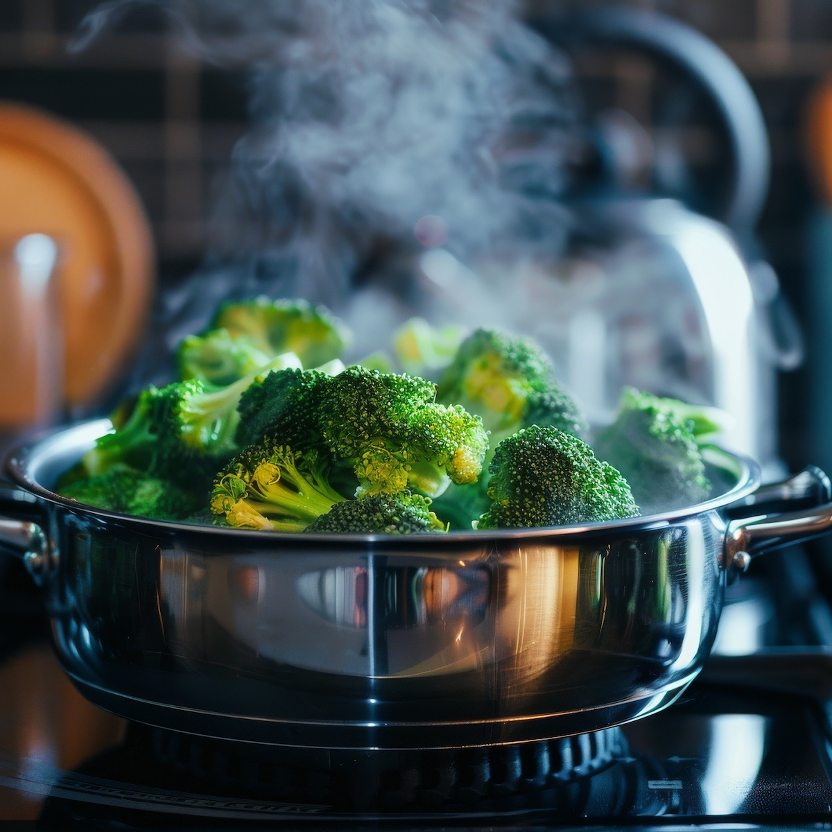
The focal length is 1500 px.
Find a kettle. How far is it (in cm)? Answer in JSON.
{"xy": [653, 258], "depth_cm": 74.9}
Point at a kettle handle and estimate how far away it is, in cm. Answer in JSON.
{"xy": [704, 75], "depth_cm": 78.3}
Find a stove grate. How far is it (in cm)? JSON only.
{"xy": [390, 771], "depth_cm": 44.7}
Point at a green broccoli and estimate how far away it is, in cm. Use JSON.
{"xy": [173, 432], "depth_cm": 49.2}
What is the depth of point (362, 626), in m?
0.408
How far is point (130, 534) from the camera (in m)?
0.424
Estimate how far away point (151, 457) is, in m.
0.510
